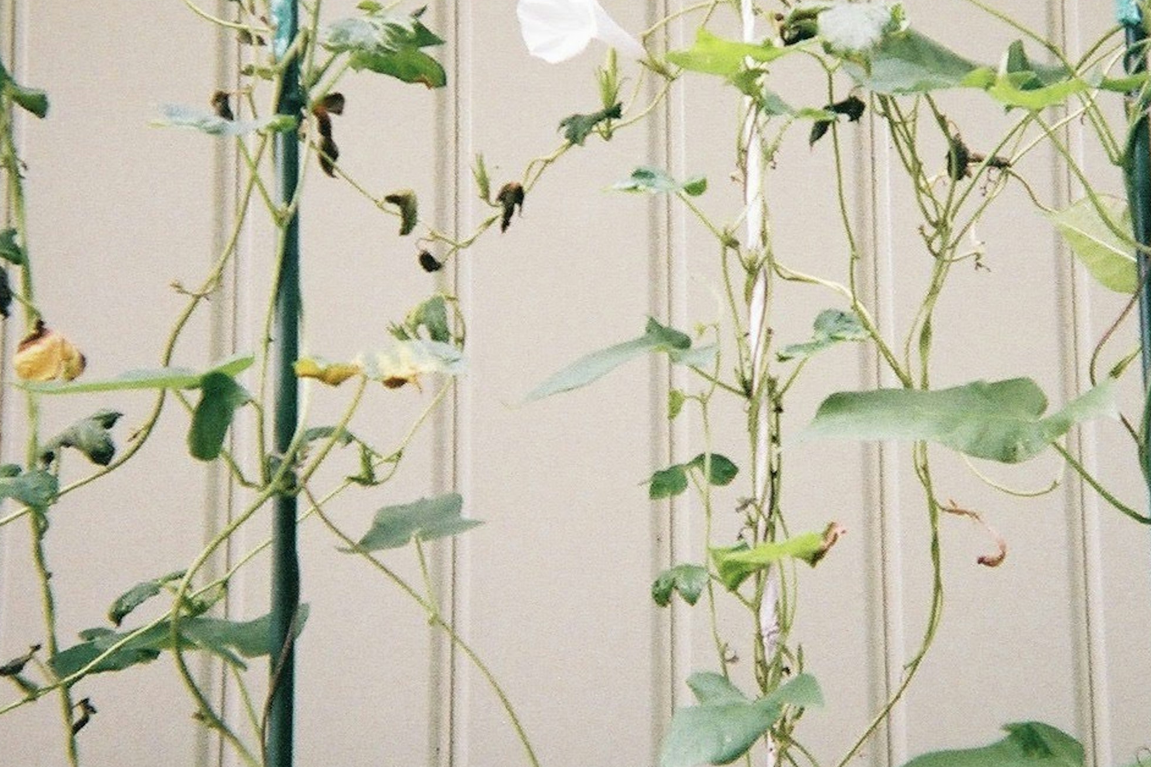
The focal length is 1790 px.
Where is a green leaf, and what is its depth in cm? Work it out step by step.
Location: (961, 416)
Edges: (813, 418), (1114, 410)
Size in the image = sqrt((1114 - 813)^2 + (418 - 410)^2) = 301 px
Actual size ≈ 12.1 cm
Distance = focal length * actual size / size in the image = 1790 * 12.1 / 301 = 72.0 cm
